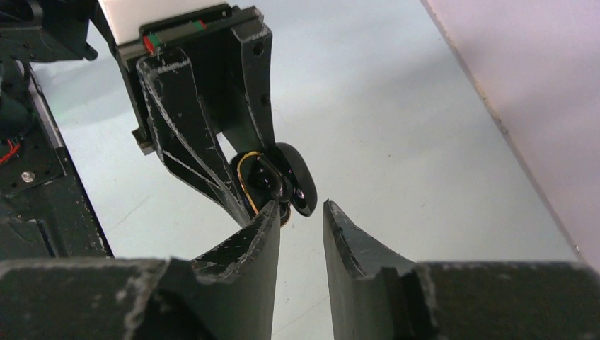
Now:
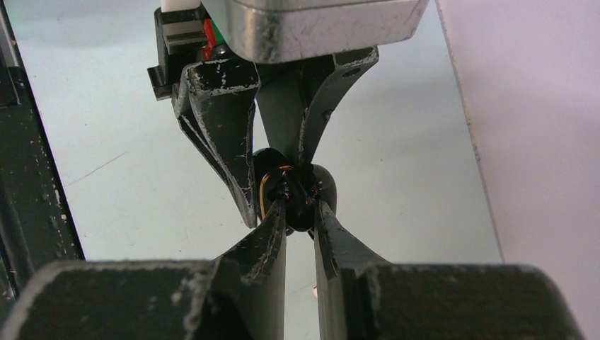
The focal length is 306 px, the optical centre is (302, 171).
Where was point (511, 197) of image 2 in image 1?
[553, 163]
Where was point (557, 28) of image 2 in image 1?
out of view
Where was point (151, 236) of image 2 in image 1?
hidden
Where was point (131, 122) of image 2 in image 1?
[149, 170]
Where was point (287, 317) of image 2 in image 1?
[320, 326]
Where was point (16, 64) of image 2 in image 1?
[60, 145]
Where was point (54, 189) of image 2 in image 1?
[98, 237]
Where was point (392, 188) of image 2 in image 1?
[407, 180]
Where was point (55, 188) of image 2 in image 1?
[99, 236]
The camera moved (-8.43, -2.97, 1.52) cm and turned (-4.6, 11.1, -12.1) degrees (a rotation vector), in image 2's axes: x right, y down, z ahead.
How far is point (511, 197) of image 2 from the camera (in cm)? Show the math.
In image 1: (553, 163)
Lens distortion: small
Without the rotation = (553, 163) rotated by (4.6, -11.1, 12.1) degrees = (466, 182)
Parallax in x = 466 - 511 = -45 px
Pixels from centre = 466 - 302 = 164 px
Depth = (focal length * move right - pixels from centre * move ahead) / parallax = (306 * (-8.43) - 164 * 1.52) / (-45) = (-2579.58 - 249.28) / (-45) = -2828.86 / (-45) = 62.9 cm
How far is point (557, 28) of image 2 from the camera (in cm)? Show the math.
In image 1: out of view, so can't triangulate
Estimated depth ~ 49.6 cm
